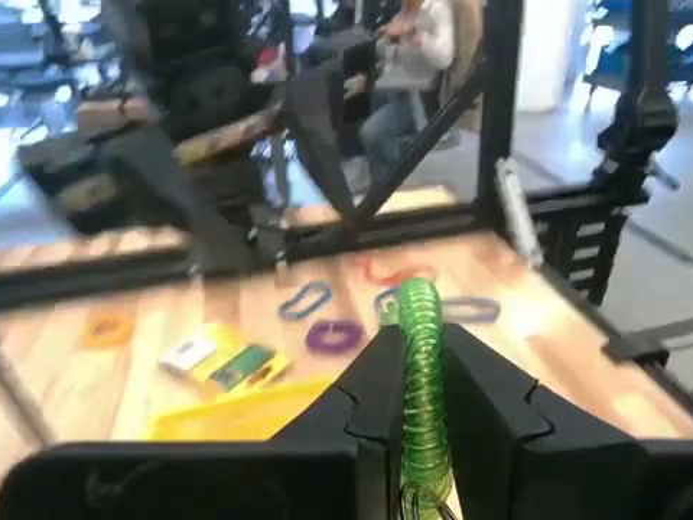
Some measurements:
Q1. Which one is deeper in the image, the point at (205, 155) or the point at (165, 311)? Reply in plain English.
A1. For the point at (165, 311) versus the point at (205, 155), the deeper object is the point at (165, 311).

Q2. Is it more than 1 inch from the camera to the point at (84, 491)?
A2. yes

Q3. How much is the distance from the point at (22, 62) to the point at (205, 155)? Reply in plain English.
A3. The distance from the point at (22, 62) to the point at (205, 155) is 163 inches.

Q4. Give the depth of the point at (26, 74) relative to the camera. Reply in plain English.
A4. In camera coordinates, the point at (26, 74) has a depth of 138 inches.

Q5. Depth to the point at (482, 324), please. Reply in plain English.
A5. The distance from the camera to the point at (482, 324) is 20 inches.

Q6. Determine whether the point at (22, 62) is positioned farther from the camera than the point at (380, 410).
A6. yes

